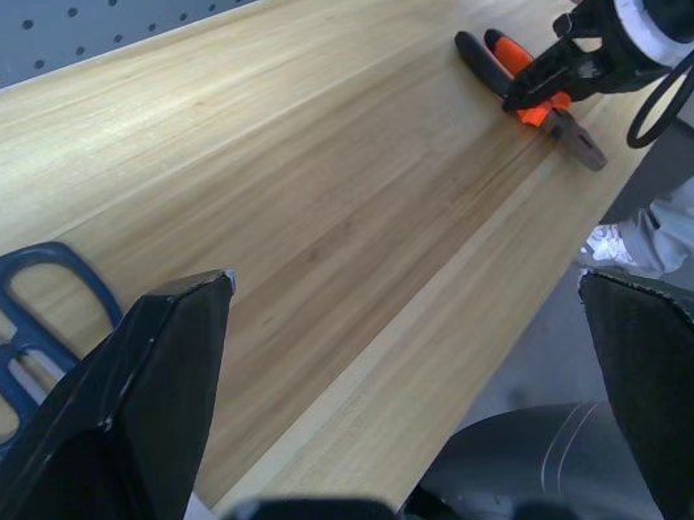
[request] need distance the surface at (x=254, y=167) to the surface at (x=499, y=468)
Roughly is fine.
[reply] 0.28m
[request] need distance the surface at (x=482, y=369) to the surface at (x=124, y=116)
Roughly is fine.
[reply] 0.23m
[request] need distance the surface at (x=63, y=109) to the surface at (x=381, y=41)
Roughly is fine.
[reply] 0.23m
[request] Can you tell me which is farther away, the surface at (x=478, y=133) or the surface at (x=63, y=109)?
[reply] the surface at (x=478, y=133)
[request] Quick one: the surface at (x=381, y=41) or the surface at (x=124, y=116), which is farther out from the camera?
[reply] the surface at (x=381, y=41)
[request] How far does the camera sit from the surface at (x=254, y=167)? Roughly is fine.
[reply] 0.29m
[request] depth from camera for the surface at (x=499, y=468)
Roughly is fine.
[reply] 0.38m
